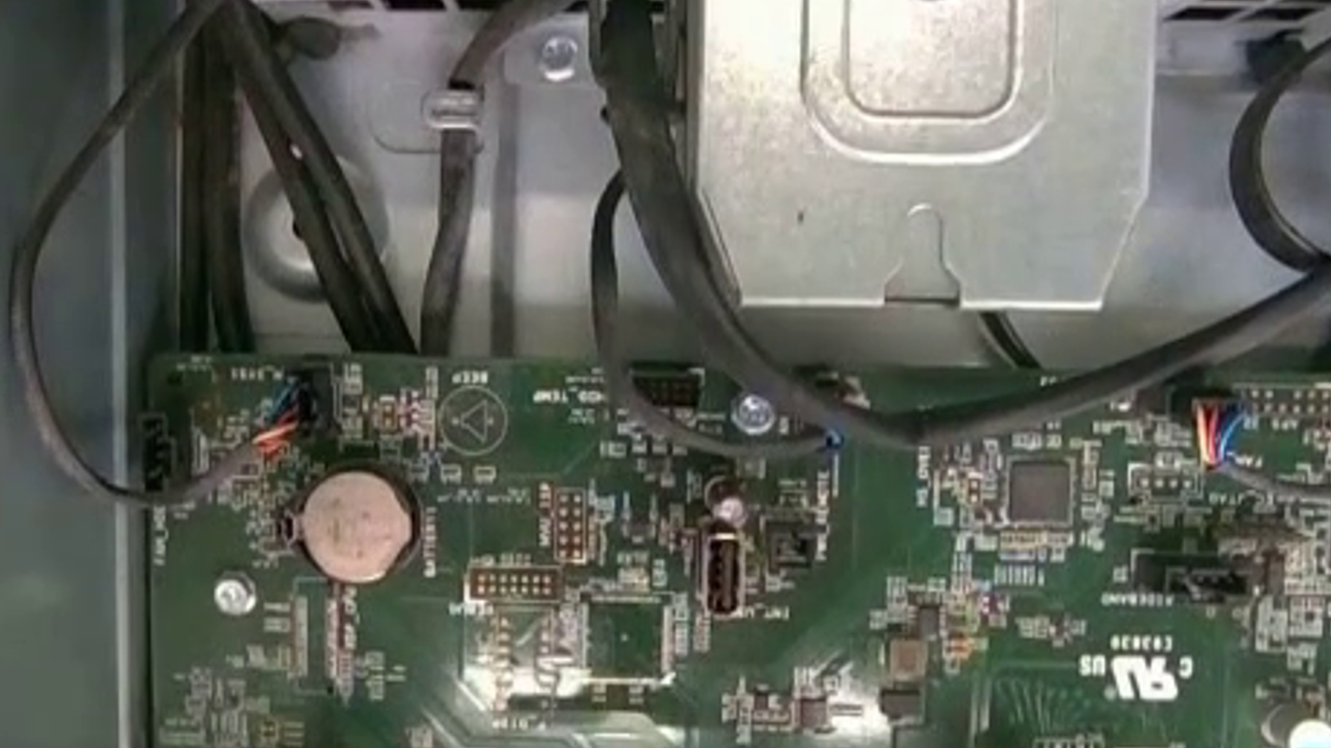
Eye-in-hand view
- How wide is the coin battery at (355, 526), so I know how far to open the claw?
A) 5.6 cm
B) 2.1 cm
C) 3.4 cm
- B)
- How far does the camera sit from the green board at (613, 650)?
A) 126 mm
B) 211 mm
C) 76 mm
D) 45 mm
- B)
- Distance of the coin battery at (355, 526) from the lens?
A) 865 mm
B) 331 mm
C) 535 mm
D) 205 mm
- D)
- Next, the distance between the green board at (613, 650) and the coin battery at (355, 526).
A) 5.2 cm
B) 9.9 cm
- A)
